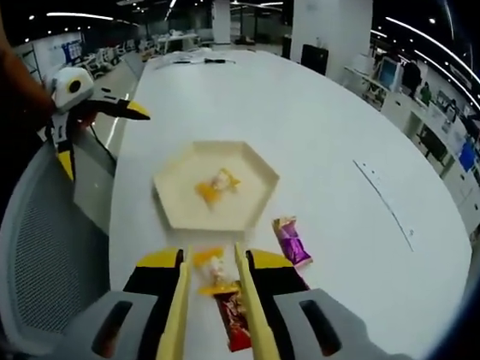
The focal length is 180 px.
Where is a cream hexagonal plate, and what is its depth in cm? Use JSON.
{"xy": [257, 172], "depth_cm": 33.9}
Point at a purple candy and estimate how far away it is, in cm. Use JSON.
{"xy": [292, 240], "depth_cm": 23.6}
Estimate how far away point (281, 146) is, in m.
0.41
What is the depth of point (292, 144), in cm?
42.0
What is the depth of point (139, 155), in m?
0.40
